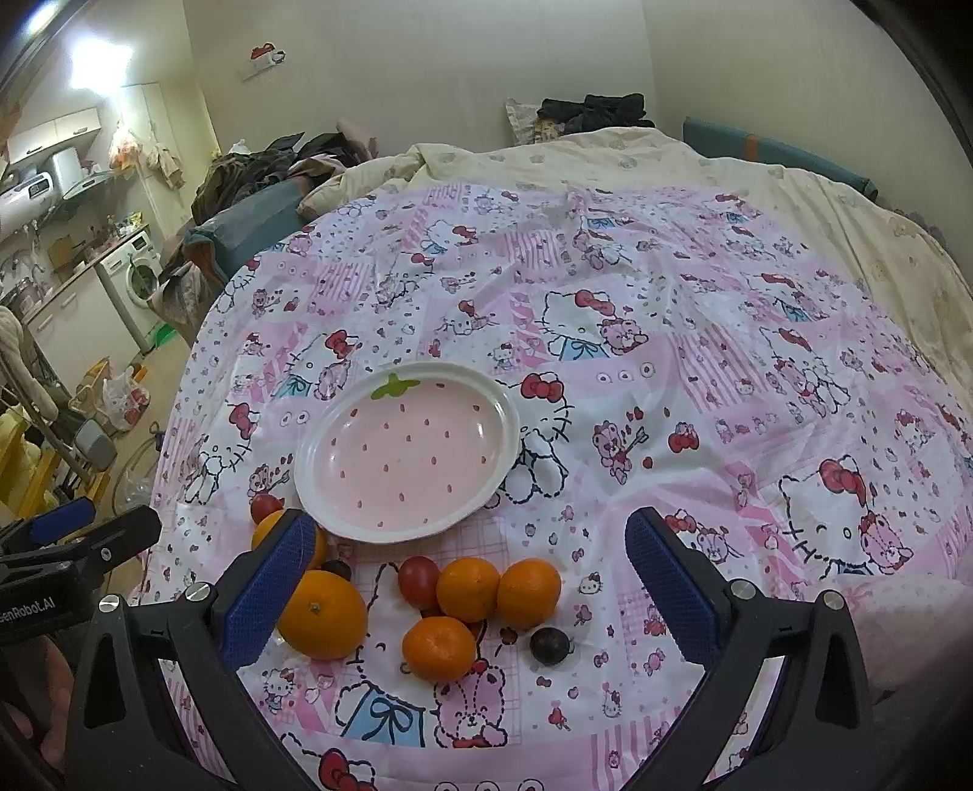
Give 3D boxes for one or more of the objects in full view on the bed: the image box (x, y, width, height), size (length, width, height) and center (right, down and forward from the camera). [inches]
1. orange fruit: [497, 559, 64, 70]; [1.6, 1.4, 1.3]; [1.1, 4.8, 8.1] in

